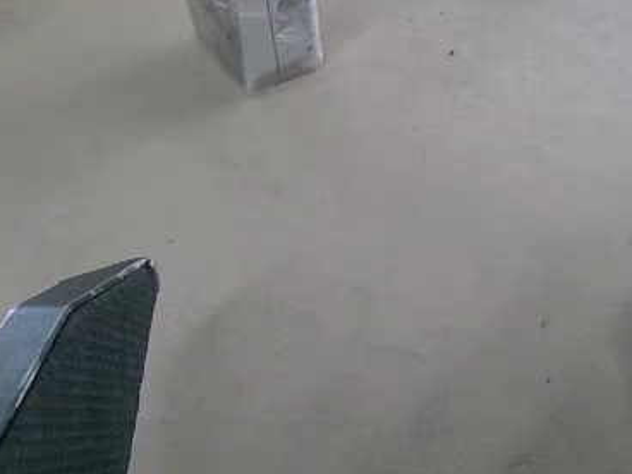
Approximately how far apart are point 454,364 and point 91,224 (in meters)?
0.085

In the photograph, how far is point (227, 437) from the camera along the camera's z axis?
11.1 centimetres

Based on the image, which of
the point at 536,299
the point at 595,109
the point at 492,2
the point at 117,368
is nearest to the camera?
the point at 117,368

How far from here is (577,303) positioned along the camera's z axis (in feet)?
0.392

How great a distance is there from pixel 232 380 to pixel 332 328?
20 mm

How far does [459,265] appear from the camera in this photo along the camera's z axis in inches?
5.11

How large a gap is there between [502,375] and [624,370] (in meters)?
0.020

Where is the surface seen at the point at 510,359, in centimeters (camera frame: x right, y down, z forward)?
(3.3, 2.1, 11.4)

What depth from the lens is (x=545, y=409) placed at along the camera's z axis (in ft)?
0.351

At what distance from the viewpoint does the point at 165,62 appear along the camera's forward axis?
19.4 centimetres

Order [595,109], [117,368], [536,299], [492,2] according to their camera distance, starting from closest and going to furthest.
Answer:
[117,368] → [536,299] → [595,109] → [492,2]

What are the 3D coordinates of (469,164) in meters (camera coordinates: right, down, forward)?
(0.034, -0.016, 0.148)

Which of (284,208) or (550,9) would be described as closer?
(284,208)

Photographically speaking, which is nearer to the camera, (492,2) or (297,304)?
(297,304)

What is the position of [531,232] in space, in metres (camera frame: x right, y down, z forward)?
(0.043, -0.001, 0.133)

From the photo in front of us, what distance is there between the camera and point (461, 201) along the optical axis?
0.141m

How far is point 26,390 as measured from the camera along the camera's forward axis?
0.209 ft

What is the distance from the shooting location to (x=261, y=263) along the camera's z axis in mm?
137

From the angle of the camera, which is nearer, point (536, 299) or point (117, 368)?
point (117, 368)

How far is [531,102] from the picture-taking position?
0.528ft

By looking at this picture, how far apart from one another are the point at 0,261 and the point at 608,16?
167mm

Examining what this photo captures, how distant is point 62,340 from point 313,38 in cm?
12.3

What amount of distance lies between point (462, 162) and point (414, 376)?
0.182ft
